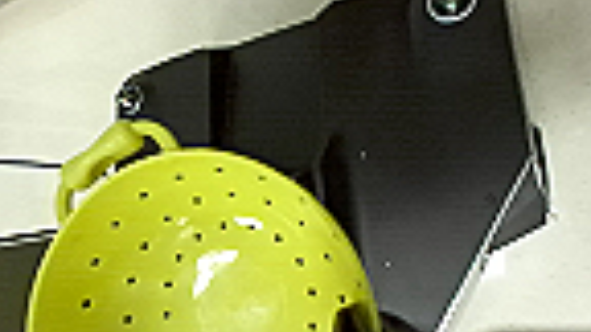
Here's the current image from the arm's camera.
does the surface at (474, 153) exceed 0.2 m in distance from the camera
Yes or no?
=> Yes
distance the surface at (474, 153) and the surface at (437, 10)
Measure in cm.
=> 17.3 cm
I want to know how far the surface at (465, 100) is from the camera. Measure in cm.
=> 40.0 cm
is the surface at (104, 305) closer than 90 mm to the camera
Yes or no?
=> No
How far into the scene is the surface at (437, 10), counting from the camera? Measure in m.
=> 0.420 m
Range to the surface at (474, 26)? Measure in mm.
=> 404 mm
